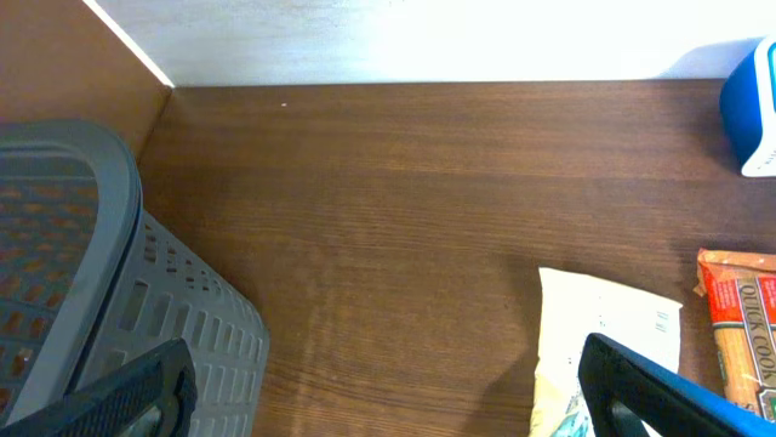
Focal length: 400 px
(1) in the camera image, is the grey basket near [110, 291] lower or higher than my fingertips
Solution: The grey basket near [110, 291] is higher in the camera image.
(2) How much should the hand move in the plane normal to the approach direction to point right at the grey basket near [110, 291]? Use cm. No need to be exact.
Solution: Move 12 centimetres left and 3 centimetres down.
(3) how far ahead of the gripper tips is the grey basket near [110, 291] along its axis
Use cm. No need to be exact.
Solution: 7 centimetres more.
